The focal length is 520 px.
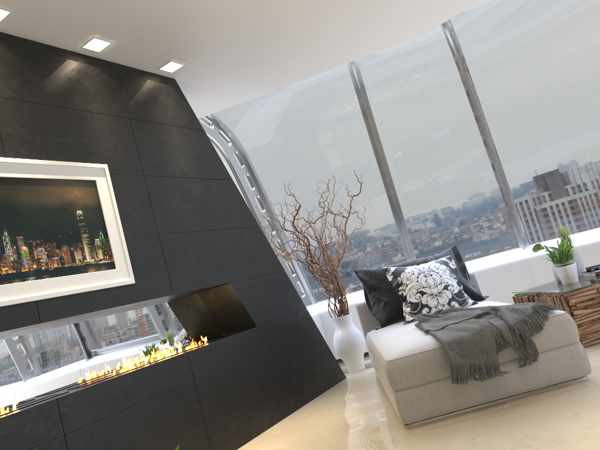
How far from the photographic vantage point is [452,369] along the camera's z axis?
2.99 m

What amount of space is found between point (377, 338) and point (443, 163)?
2.78 m

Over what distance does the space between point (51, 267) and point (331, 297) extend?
166 inches

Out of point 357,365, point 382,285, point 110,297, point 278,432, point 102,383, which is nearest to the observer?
point 102,383

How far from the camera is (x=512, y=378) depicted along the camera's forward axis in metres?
3.04

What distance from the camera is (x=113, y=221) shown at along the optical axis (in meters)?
3.34

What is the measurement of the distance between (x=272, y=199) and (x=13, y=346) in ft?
12.6

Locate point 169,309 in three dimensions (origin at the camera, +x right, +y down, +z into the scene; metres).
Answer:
(-1.01, 0.65, 4.02)

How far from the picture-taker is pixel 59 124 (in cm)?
323

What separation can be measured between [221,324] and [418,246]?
2943 millimetres

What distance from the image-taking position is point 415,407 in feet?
10.0

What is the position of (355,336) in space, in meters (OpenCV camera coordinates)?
(0.57, 1.14, 5.31)

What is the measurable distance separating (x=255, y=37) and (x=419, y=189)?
299 centimetres

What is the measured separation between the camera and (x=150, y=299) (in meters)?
3.42

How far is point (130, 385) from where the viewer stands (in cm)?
311

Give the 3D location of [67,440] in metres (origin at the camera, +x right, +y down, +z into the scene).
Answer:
(-1.21, 1.12, 2.70)

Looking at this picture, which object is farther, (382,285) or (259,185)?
(259,185)

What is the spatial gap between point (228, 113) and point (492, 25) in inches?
118

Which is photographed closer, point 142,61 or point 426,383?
point 426,383

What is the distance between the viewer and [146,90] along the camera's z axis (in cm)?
397

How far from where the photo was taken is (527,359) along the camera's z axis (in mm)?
3008

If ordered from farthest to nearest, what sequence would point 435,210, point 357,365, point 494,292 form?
point 435,210 → point 494,292 → point 357,365
